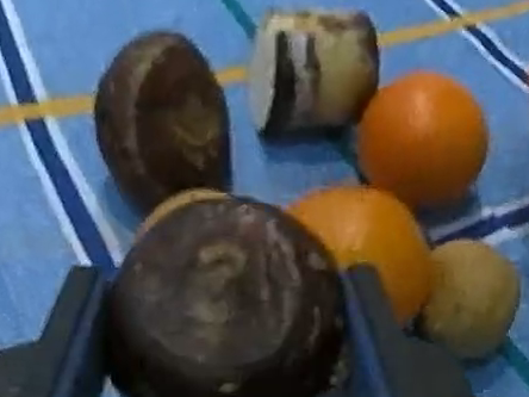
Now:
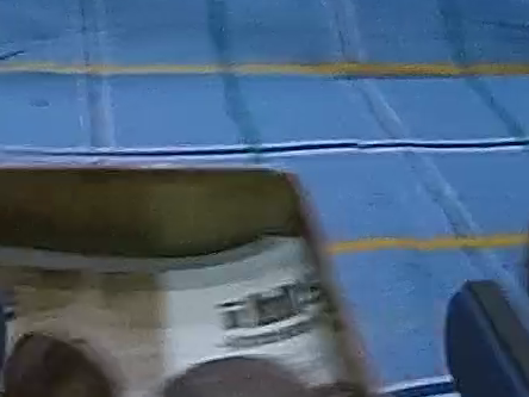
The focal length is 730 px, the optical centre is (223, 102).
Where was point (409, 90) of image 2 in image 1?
out of view
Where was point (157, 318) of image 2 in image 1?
out of view
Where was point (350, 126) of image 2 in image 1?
out of view
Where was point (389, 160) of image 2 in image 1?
out of view
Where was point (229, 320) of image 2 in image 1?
out of view
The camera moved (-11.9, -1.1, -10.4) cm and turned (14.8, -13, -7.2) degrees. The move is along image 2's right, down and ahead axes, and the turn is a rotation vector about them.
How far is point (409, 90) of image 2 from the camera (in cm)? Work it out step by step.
In image 1: out of view, so can't triangulate
Estimated depth ~ 42.5 cm
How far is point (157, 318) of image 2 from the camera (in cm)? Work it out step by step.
In image 1: out of view, so can't triangulate
Estimated depth ~ 25.4 cm
